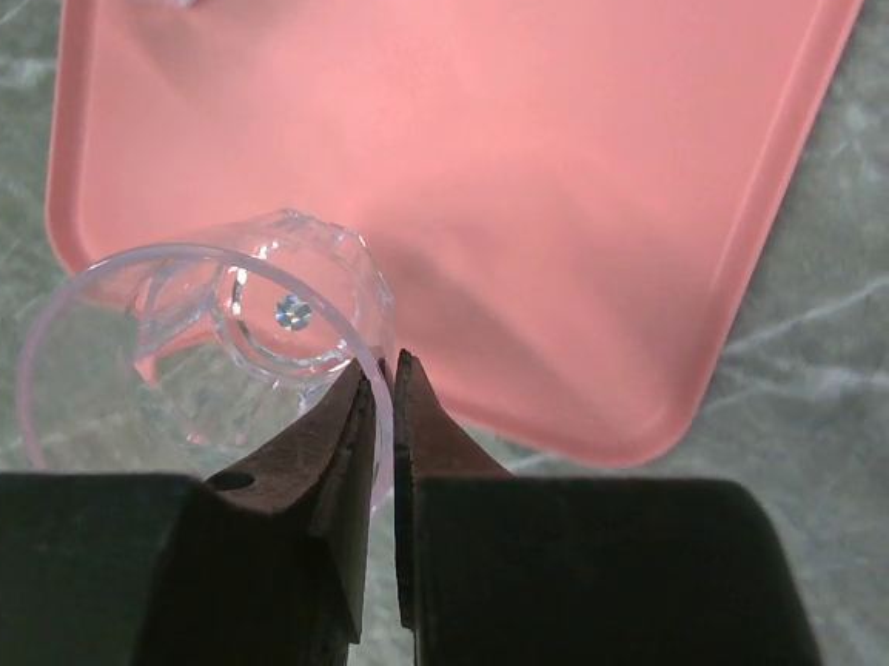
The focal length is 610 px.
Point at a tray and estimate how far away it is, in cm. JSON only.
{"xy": [555, 119], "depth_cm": 23.3}
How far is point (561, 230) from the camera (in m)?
0.24
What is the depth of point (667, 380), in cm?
24.0
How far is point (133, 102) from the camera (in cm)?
28.2
